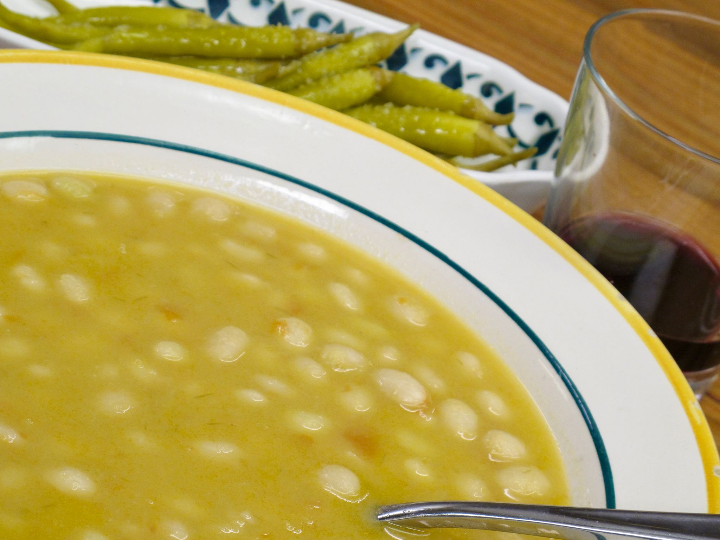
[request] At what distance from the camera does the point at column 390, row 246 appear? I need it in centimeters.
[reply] 29.9 cm.
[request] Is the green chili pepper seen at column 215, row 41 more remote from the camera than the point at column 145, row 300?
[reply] yes
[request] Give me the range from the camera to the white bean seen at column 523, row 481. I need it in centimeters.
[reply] Looks like 25.9 cm.
